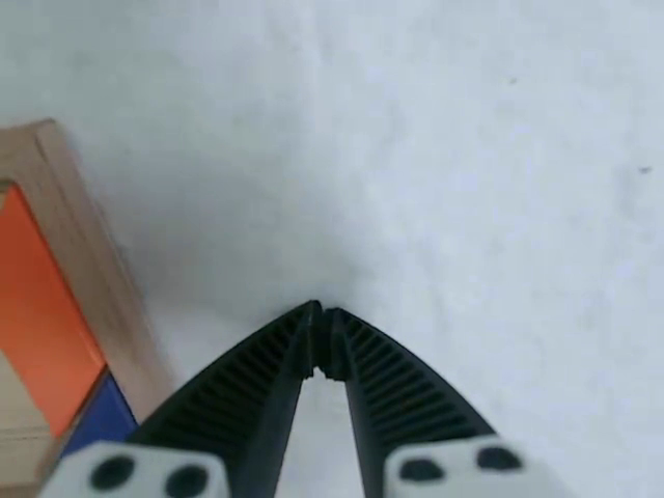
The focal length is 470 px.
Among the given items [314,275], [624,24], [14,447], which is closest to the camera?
[624,24]

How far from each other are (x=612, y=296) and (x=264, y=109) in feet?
0.298

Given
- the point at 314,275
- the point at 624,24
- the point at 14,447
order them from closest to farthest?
the point at 624,24 → the point at 314,275 → the point at 14,447

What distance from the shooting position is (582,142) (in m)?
0.096

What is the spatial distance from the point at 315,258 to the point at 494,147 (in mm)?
46

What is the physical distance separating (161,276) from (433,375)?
0.068m

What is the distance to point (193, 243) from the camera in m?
0.110

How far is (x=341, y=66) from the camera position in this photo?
0.091 m

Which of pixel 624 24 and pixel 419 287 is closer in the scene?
pixel 624 24

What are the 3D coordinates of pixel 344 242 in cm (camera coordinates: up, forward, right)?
(0.2, 10.8, 0.0)

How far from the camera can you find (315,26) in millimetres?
88

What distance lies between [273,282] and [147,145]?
0.041 metres

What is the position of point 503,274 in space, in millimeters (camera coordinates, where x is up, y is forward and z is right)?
(-6, 110, 37)

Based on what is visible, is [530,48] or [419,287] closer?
[530,48]

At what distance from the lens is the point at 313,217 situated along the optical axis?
106 mm

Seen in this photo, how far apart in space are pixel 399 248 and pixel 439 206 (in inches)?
0.52

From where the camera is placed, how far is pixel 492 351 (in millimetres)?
121

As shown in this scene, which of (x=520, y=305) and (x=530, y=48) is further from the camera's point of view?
(x=520, y=305)

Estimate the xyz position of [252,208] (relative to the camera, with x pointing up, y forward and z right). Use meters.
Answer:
(0.009, 0.105, -0.021)

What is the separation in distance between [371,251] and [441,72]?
41mm

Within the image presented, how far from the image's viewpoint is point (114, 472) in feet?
0.226

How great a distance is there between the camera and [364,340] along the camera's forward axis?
109 mm

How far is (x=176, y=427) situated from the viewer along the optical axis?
81 millimetres
